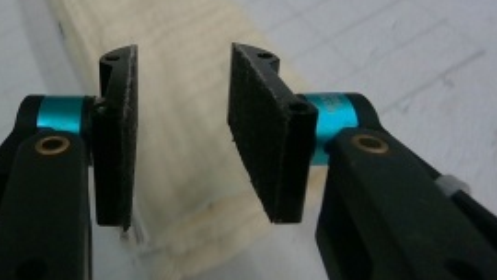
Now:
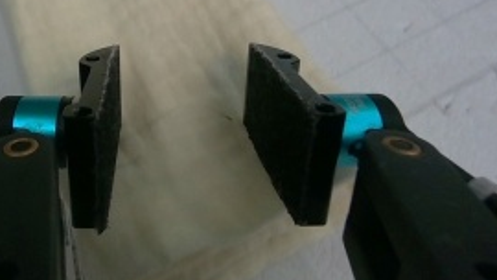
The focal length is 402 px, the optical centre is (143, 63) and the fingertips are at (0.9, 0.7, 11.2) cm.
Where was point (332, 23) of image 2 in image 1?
[314, 53]
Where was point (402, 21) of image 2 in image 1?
[368, 47]
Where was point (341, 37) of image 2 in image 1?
[322, 63]
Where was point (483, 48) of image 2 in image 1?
[432, 62]
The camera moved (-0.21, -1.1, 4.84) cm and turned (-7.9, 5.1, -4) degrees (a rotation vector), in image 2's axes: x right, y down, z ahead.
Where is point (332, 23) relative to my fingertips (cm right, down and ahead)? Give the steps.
Same point in image 1: (314, 53)
Lens distortion: small
Without the rotation = (314, 53) rotated by (7.9, -5.1, 4) degrees = (277, 9)
Parallax in x = 277 − 332 = -55 px
Pixels from centre = 277 − 143 = 134 px
Depth = (focal length × move right − pixels from centre × move ahead) ÷ parallax = (402 × (-0.21) − 134 × 4.84) ÷ (-55) = (-84.42 − 648.56) ÷ (-55) = -732.98 ÷ (-55) = 13.3 cm
Right of the camera = (x − centre x) × depth ÷ focal length = (332 − 143) × 13.3 ÷ 402 = 6.3 cm
Down from the camera = (y − centre y) × depth ÷ focal length = (23 − 63) × 13.3 ÷ 402 = -1.3 cm
From the fingertips = (right, down, depth) − fingertips = (6.3, -1.3, 13.3) − (0.9, 0.7, 11.2) = (5.4, -2.0, 2.1) cm
Is that point where the fingertips would close? no
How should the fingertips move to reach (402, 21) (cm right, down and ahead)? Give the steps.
Same point in image 1: (368, 47)
Lens distortion: small
Without the rotation = (368, 47) rotated by (7.9, -5.1, 4) degrees = (328, 7)
Parallax in x = 328 − 402 = -74 px
Pixels from centre = 328 − 143 = 185 px
Depth = (focal length × move right − pixels from centre × move ahead) ÷ parallax = (402 × (-0.21) − 185 × 4.84) ÷ (-74) = (-84.42 − 895.4) ÷ (-74) = -979.82 ÷ (-74) = 13.2 cm
Right of the camera = (x − centre x) × depth ÷ focal length = (402 − 143) × 13.2 ÷ 402 = 8.5 cm
Down from the camera = (y − centre y) × depth ÷ focal length = (21 − 63) × 13.2 ÷ 402 = -1.4 cm
From the fingertips = (right, down, depth) − fingertips = (8.5, -1.4, 13.2) − (0.9, 0.7, 11.2) = (7.6, -2.1, 2.0) cm
Is that point where the fingertips would close? no
